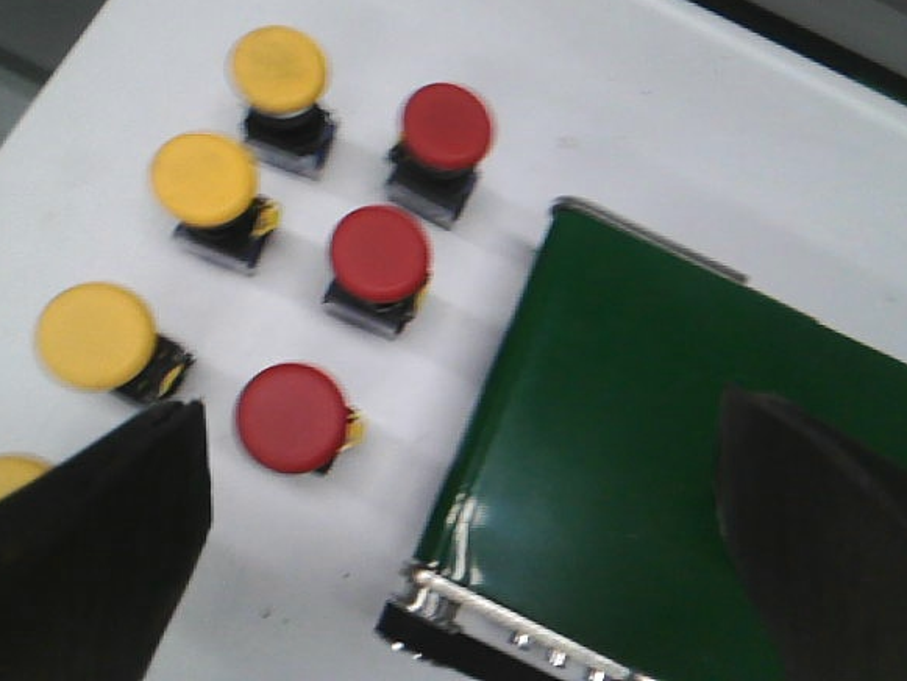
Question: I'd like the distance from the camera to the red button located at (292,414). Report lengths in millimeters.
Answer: 260 mm.

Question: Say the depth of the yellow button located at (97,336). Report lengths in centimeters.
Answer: 25.8 cm.

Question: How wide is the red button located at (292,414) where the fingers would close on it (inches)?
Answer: 1.4 in.

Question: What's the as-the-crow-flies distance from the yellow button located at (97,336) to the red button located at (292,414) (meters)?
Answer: 0.070 m.

